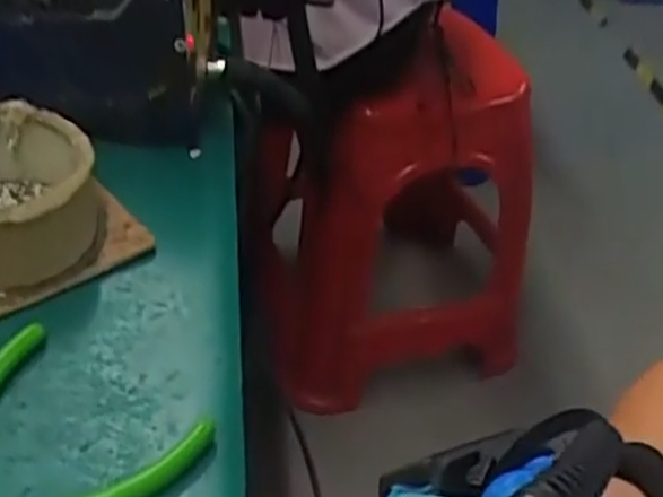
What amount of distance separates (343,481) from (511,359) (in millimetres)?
329

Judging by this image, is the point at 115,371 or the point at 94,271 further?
the point at 94,271

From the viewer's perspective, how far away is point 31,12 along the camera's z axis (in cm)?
43.2

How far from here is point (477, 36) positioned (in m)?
1.237

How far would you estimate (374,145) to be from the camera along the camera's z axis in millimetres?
1147

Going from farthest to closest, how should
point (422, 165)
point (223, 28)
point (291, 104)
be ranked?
1. point (422, 165)
2. point (291, 104)
3. point (223, 28)

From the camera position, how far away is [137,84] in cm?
45.7

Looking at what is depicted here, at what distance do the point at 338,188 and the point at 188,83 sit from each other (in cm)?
79.7

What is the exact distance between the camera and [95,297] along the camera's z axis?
39.1 cm

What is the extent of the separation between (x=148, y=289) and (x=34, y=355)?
0.062m

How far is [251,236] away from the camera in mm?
1201

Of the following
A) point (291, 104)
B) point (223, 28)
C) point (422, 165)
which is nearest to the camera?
point (223, 28)

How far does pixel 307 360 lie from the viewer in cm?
126.9

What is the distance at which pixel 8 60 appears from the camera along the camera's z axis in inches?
17.76

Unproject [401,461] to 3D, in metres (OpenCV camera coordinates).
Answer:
(0.113, 0.345, 1.418)

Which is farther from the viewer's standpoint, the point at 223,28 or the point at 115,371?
the point at 223,28

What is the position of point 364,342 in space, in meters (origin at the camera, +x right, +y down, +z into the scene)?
(0.047, 0.137, 1.266)

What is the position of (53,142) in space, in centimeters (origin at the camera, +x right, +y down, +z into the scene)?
(-13.3, -5.1, 41.3)

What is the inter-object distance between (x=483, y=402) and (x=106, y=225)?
1104 millimetres

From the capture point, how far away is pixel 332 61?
1.006 meters

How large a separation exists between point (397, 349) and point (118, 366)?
3.111 ft

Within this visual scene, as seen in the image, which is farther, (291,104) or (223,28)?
(291,104)

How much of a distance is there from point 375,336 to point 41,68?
34.10 inches
